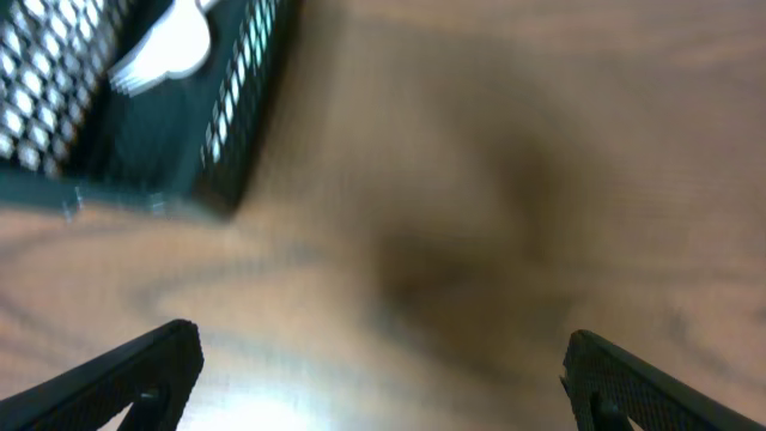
What move in the gripper's own frame would carry the fingertips to the black basket at (150, 151)?
Options: 14.7 cm right; 0.5 cm up; 16.7 cm forward | 14.7 cm left; 0.5 cm up; 16.7 cm forward

14.7 cm left; 0.5 cm up; 16.7 cm forward

